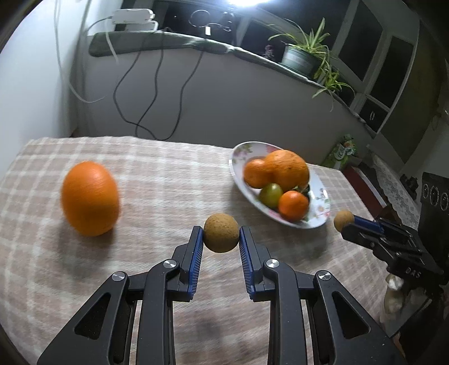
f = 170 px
> To push the bright orange at <89, 199> closer to the tan-brown speckled fruit at <221, 232>, which way in the camera image should the gripper shove it, right or left?
A: right
B: left
A
> Suppose I rotate this shot 90° counterclockwise to make it portrait. Will the bright orange at <89, 199> sit higher or lower in the frame than the tan-brown speckled fruit at <221, 232>?
A: lower
B: higher
A
